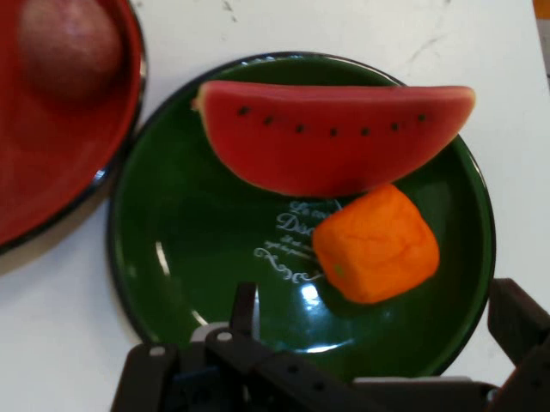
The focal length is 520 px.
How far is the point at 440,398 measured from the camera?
10.4 cm

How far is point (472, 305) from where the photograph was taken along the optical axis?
0.976ft

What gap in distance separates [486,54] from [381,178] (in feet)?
0.487

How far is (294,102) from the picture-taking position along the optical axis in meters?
0.266

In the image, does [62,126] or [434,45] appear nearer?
[62,126]

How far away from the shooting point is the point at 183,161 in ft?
1.071

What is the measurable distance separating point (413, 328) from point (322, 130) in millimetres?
130

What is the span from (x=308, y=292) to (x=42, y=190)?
17.3 cm

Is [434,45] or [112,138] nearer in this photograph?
[112,138]

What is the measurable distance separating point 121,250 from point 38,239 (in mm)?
61

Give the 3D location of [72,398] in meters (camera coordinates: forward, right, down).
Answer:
(0.285, -0.110, 0.105)

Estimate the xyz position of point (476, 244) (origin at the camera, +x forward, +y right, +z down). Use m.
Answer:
(0.314, 0.121, 0.023)

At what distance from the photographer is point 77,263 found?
31.0 centimetres

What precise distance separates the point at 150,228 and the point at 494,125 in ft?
0.799

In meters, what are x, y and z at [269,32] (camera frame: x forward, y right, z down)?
(0.373, -0.004, -0.124)

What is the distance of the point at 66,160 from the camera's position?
0.327 meters

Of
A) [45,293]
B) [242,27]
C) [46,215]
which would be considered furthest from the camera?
[242,27]

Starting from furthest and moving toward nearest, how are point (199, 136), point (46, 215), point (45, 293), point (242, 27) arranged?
point (242, 27), point (199, 136), point (45, 293), point (46, 215)

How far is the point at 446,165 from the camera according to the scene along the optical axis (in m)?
0.332

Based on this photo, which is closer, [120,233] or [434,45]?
[120,233]

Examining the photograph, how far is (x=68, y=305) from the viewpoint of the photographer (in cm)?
30.1

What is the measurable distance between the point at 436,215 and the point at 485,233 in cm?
3.4

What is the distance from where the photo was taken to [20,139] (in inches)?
12.94
